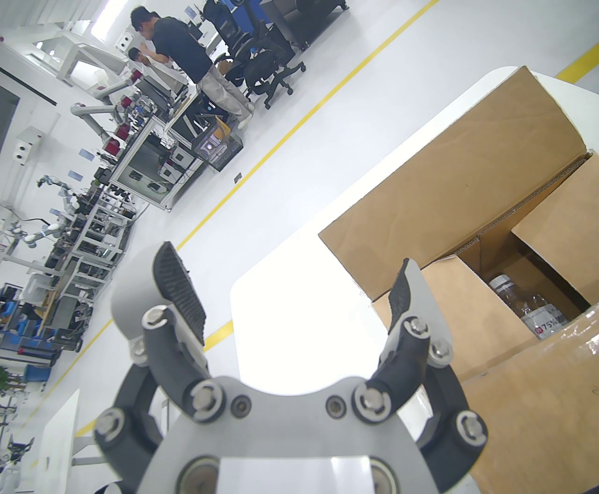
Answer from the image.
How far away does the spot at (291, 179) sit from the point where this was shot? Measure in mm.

roughly 1840 mm

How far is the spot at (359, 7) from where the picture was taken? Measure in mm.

roughly 2278 mm

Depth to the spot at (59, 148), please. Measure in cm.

roughly 440.6 cm

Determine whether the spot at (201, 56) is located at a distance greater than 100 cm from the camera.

yes

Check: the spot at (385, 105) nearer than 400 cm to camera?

yes

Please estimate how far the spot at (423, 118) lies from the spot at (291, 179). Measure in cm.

roughly 98.3 cm

